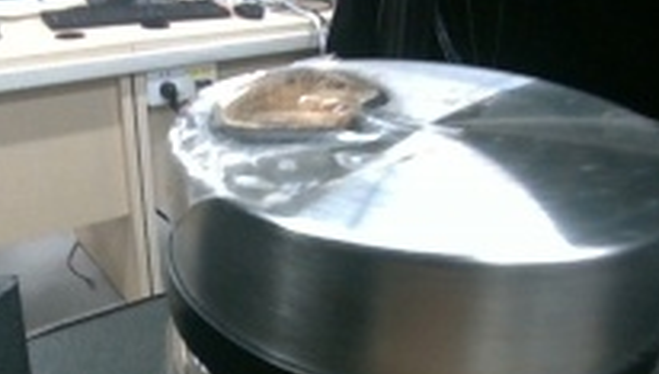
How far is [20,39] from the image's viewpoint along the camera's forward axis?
1.619m

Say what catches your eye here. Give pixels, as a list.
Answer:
- jar [430,276]

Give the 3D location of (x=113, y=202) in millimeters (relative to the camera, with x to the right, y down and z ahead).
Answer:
(-552, 42, 1759)

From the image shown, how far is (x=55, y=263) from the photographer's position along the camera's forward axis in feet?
7.180

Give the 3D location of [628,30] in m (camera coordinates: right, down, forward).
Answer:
(0.491, -0.256, 1.181)

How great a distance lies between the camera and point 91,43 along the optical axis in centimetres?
162.3

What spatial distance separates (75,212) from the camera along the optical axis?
5.587ft

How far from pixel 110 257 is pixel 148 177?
14.45 inches

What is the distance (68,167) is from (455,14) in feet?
3.124

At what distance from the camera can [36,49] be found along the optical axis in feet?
5.133

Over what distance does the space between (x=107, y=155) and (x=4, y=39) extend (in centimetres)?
34.5

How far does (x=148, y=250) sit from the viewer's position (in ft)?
6.000

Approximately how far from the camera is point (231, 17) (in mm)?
1921

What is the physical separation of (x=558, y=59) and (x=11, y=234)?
126.6cm

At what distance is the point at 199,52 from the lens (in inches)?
67.97
